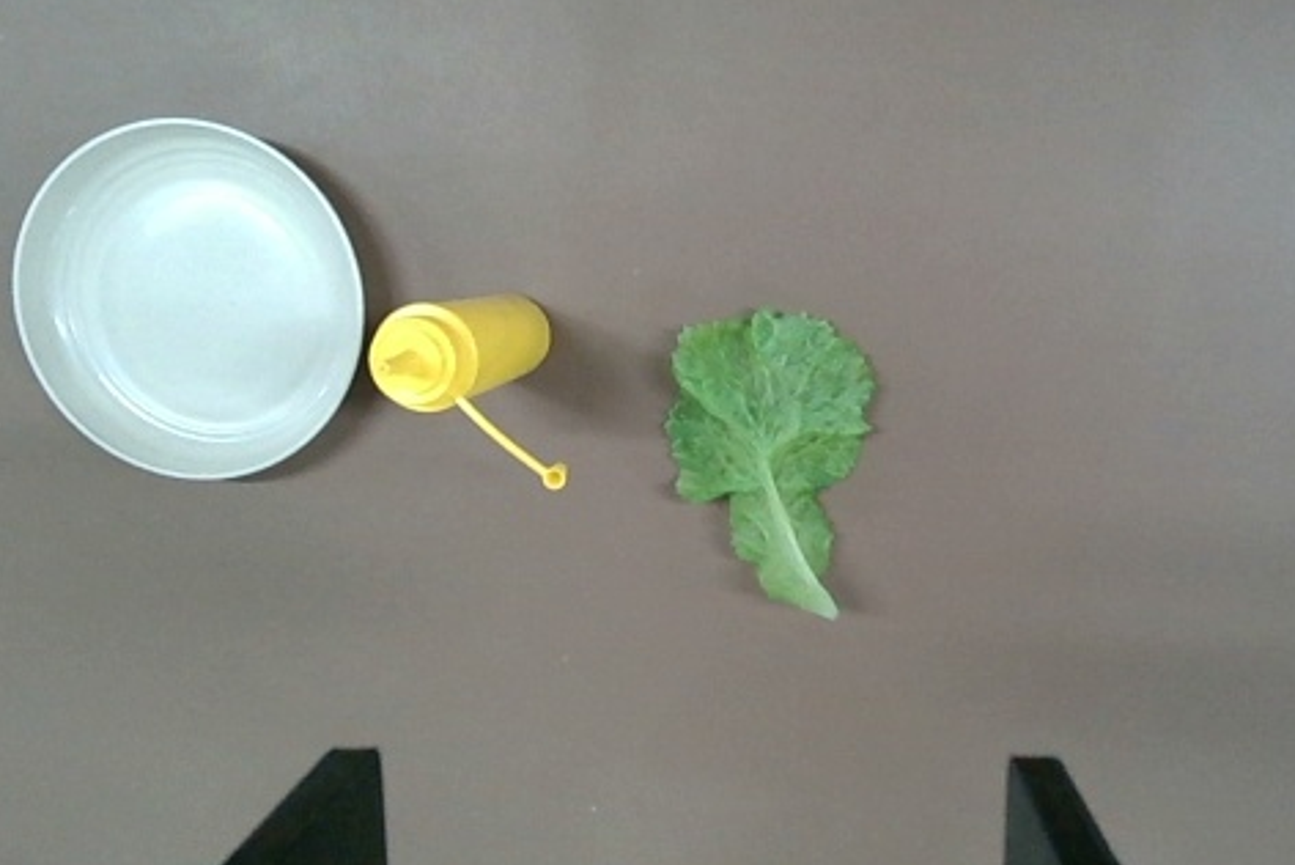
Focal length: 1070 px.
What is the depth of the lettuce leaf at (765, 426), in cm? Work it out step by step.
Actual span ~ 13.8 cm
Opposite edges: (748, 559), (781, 314)
Span in pixels = sqrt((781 - 748)**2 + (559 - 314)**2) = 247 px
Depth = focal length * actual span / span in pixels = 1070 * 13.8 / 247 = 59.8 cm
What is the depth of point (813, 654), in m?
0.627
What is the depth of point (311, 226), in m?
0.589
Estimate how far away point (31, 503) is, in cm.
63.1
